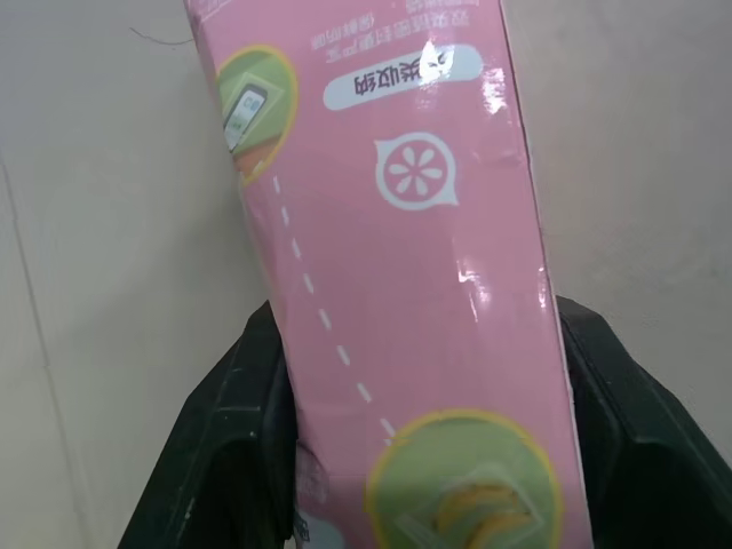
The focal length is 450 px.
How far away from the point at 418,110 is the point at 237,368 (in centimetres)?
4.5

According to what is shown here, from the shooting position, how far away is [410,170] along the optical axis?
62mm

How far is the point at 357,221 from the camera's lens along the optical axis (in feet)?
0.21

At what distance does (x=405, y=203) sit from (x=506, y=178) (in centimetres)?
1.4

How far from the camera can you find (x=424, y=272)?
6.1 centimetres

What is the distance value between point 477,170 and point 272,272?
0.03 metres

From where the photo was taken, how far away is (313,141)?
0.07m

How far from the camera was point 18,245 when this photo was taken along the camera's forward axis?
14.6 cm

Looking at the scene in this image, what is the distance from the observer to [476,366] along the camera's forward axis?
0.06 m

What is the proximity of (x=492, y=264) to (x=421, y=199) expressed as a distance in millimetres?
13

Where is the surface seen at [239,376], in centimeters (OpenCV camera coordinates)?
(-1.8, 1.4, 6.4)

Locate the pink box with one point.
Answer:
(402, 285)

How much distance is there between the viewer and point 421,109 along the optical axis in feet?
0.20

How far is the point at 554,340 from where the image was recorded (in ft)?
0.20

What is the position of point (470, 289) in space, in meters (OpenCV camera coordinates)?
(0.014, 0.002, 0.060)
